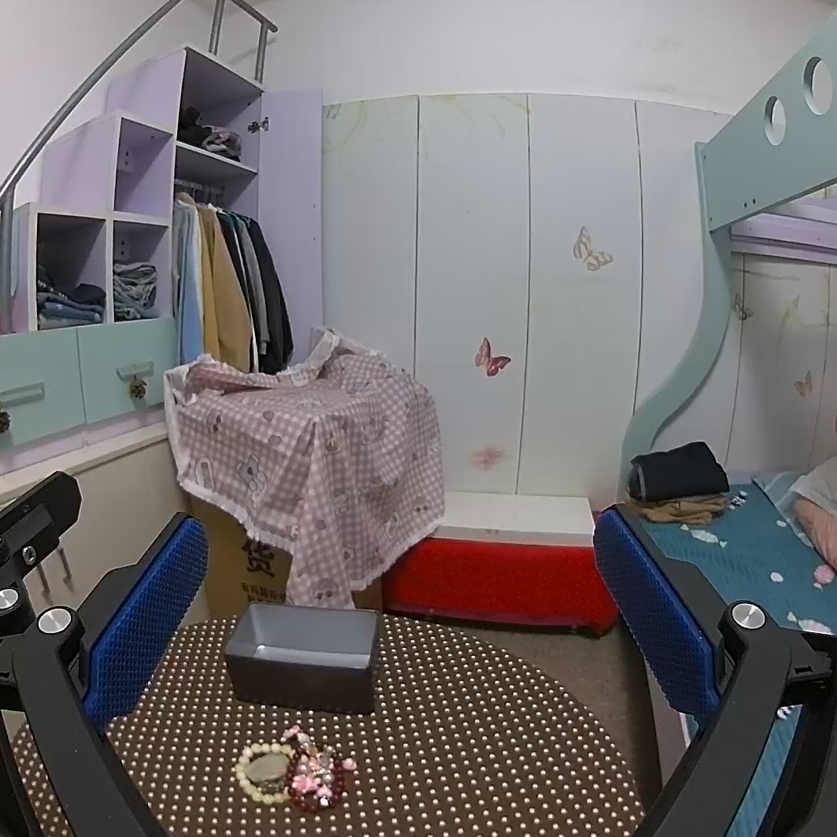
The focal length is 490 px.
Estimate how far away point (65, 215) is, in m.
0.92
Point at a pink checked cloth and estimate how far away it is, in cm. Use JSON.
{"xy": [323, 457], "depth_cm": 106.9}
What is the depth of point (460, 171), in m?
1.60
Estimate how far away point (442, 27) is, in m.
1.53
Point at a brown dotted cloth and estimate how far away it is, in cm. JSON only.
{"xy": [489, 776], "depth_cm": 30.5}
